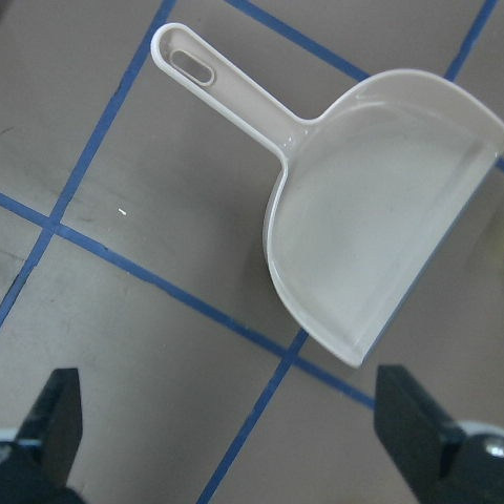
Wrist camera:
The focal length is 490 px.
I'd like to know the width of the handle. 3.8 centimetres
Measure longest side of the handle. 15.0 centimetres
